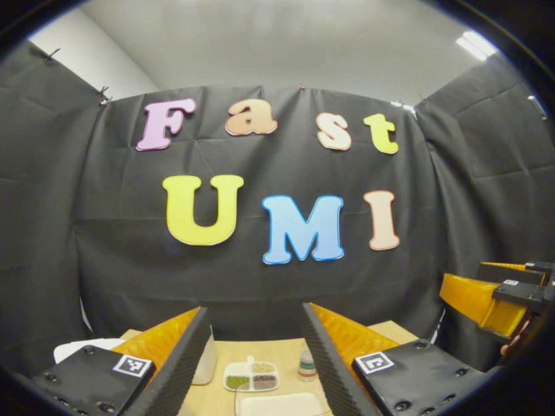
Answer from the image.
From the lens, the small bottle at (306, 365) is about 44.4 centimetres away.
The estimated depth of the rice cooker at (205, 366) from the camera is 43.2 centimetres.
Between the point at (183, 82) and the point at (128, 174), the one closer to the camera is the point at (128, 174).
